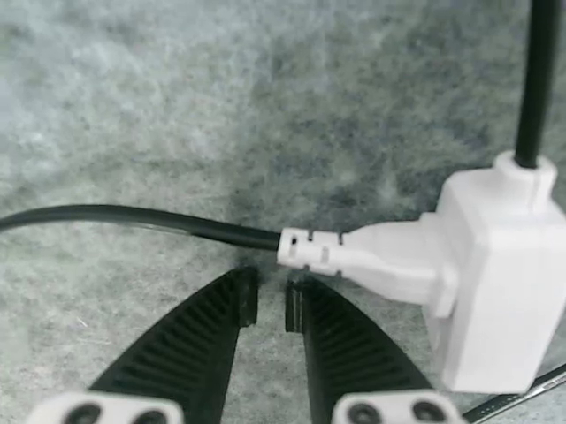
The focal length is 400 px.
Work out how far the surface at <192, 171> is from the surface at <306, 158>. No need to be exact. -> roughly 29mm
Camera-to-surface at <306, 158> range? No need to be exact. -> roughly 95mm
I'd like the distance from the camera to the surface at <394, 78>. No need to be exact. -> roughly 83mm
